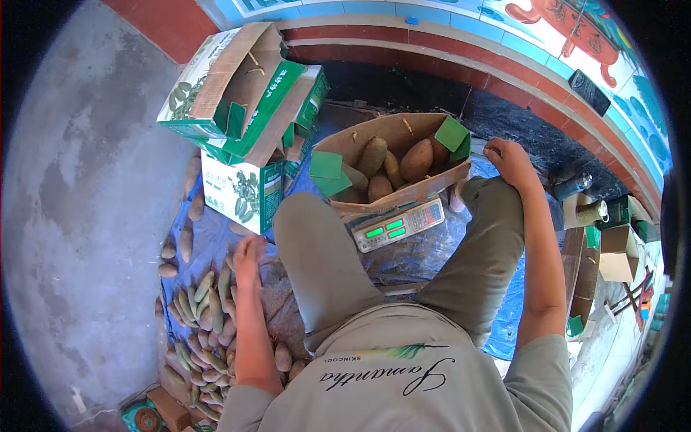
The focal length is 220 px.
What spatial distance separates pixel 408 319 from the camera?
359 millimetres

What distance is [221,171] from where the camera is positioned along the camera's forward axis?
27.40 inches

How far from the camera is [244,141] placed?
0.529 meters

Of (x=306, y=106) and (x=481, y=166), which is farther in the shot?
(x=481, y=166)

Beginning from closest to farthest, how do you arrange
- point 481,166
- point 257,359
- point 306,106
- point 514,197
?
point 514,197 → point 257,359 → point 306,106 → point 481,166

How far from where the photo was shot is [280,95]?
535 millimetres

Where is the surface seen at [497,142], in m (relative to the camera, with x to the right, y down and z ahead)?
(0.281, -0.146, 0.303)

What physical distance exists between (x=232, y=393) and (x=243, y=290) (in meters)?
0.206

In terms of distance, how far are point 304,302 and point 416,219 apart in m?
0.464

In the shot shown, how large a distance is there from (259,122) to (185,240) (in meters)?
0.715

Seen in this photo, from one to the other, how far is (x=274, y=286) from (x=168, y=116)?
69.7 centimetres

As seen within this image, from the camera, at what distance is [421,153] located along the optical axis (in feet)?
1.662

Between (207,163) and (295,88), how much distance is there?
0.430m

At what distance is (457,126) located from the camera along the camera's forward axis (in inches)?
17.15

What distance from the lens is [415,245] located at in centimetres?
74.7

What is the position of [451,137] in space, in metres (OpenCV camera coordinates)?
(0.264, -0.206, 0.449)

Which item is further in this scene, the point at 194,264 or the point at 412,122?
the point at 194,264

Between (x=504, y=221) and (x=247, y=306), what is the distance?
492 mm

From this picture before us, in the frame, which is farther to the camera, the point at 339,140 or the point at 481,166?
the point at 481,166

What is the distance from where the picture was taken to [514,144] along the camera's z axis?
0.272 meters

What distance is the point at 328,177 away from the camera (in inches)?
19.19

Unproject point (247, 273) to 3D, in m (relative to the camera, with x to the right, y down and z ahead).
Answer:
(-0.183, 0.098, 0.403)

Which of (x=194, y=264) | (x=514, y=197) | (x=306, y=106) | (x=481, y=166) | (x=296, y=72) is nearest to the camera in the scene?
(x=514, y=197)
